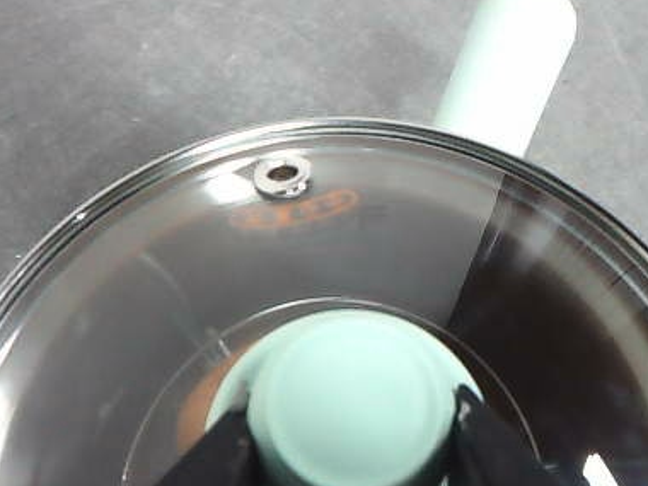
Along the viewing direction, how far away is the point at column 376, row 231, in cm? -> 18.5 centimeters
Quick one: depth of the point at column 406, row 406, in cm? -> 11.0 centimeters
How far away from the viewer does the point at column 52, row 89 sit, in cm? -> 35.7 centimeters
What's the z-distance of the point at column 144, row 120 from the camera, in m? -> 0.351 meters
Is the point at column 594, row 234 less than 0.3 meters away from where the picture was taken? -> yes
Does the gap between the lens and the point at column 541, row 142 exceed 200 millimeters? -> yes
